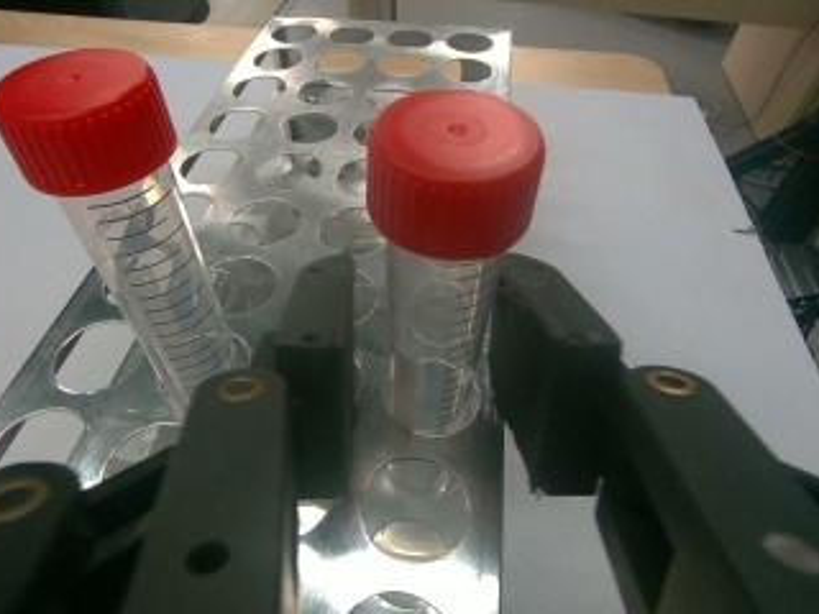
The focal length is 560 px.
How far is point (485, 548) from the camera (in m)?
0.094
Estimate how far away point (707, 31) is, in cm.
205.9
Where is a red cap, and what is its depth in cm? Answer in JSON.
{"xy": [78, 108], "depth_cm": 6.8}
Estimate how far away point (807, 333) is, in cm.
110.6
